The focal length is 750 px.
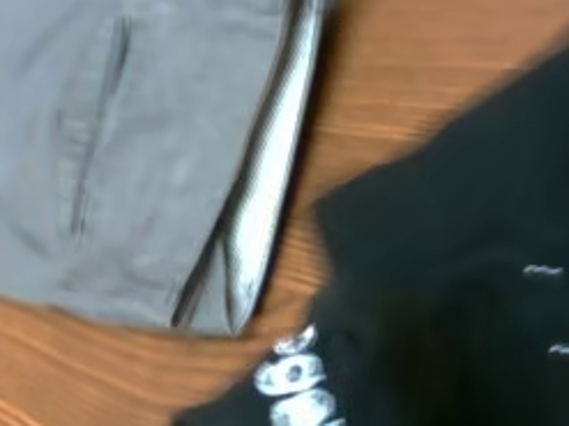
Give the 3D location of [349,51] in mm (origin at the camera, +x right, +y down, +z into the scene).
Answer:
(34, -88, 425)

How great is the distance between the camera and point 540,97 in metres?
0.330

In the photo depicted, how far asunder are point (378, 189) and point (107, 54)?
17.6 cm

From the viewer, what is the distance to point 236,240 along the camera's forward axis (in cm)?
37.9

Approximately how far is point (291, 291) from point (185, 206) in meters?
0.069

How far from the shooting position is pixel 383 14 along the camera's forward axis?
1.385 feet

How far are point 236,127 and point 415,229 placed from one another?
0.100 meters

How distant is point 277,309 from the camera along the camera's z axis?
384mm

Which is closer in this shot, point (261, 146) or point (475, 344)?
point (475, 344)

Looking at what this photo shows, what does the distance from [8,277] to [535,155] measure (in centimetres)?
29.5

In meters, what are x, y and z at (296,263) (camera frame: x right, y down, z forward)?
(0.005, 0.026, 0.389)

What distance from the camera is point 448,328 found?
309 mm

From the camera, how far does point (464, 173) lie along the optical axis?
34.2 centimetres

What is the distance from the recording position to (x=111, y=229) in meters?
0.400

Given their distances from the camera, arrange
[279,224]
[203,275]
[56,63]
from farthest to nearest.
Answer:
1. [56,63]
2. [279,224]
3. [203,275]

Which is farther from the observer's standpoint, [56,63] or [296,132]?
[56,63]

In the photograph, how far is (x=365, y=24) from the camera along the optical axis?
427mm

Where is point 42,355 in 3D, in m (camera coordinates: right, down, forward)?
(-0.154, 0.091, 0.459)

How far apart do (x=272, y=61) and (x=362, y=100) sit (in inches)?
2.42

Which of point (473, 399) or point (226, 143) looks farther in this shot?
point (226, 143)

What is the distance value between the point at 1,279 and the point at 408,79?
0.259 meters

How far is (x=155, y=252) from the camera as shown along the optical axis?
376 millimetres

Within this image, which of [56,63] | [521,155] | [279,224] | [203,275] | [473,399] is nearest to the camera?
[473,399]
